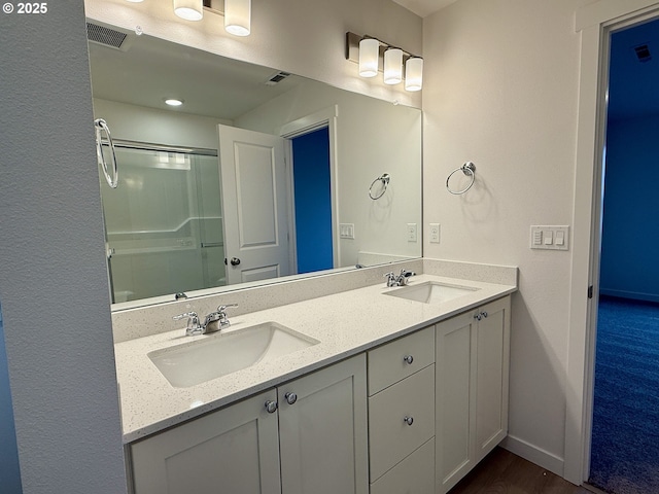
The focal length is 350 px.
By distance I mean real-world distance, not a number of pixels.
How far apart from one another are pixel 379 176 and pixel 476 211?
61 centimetres

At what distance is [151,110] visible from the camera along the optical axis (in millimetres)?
1339

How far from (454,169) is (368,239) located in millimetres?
660

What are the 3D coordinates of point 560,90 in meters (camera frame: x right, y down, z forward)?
(1.09, -0.74, 1.67)

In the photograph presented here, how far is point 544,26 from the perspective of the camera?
1.70 meters

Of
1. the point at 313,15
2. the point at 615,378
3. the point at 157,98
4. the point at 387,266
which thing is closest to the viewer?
the point at 157,98

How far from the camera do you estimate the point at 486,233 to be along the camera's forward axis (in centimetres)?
199

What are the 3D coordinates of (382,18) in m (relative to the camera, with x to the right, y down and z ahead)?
(0.30, -1.29, 1.98)

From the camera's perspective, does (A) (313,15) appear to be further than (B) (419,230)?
No

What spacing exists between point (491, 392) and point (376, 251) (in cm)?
97

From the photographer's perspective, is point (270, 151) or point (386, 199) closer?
point (270, 151)

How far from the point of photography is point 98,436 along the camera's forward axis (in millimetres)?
576

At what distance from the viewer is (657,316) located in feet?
13.1

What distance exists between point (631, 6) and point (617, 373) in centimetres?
247

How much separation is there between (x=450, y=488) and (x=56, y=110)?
1904mm

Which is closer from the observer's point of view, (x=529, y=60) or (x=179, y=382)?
(x=179, y=382)

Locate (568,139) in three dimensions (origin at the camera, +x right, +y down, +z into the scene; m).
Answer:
(1.12, -0.50, 1.65)

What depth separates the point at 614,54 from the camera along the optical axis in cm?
279

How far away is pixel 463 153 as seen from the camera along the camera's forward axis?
2.05 meters

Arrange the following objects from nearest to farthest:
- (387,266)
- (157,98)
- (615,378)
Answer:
1. (157,98)
2. (387,266)
3. (615,378)

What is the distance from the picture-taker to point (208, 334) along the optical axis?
1.27 m

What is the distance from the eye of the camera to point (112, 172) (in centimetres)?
127

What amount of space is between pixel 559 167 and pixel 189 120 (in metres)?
1.70
